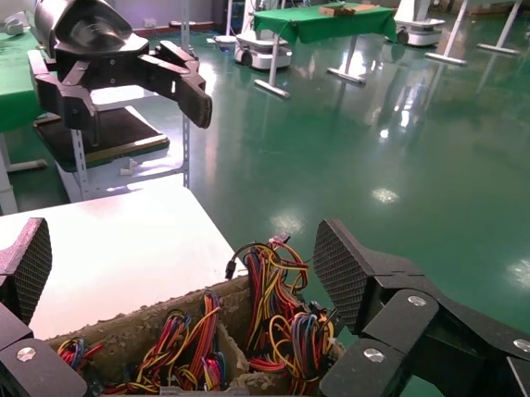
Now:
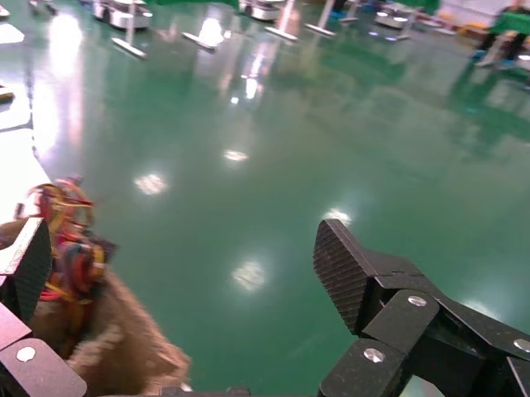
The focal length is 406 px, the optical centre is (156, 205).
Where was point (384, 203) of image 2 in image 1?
out of view
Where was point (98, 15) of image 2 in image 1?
[238, 58]
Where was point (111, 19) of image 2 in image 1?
[252, 62]
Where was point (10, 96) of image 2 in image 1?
[165, 142]
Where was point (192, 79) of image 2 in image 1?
[338, 115]
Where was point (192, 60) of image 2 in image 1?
[338, 95]
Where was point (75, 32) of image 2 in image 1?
[215, 77]
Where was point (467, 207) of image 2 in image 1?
out of view
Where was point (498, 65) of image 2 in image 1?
out of view
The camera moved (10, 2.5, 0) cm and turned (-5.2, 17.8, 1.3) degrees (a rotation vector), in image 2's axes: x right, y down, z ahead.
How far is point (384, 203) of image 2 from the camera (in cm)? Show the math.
In image 1: out of view, so can't triangulate
Estimated depth ≈ 225.4 cm
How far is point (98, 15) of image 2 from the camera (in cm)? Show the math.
In image 1: (238, 58)
Lens distortion: small
Corrected for the turn = (238, 58) rotated by (5.2, -17.8, -1.3) degrees = (107, 16)
Shift in x = 107 - 98 = 9 px, too small to triangulate
Estimated depth ≈ 418.4 cm
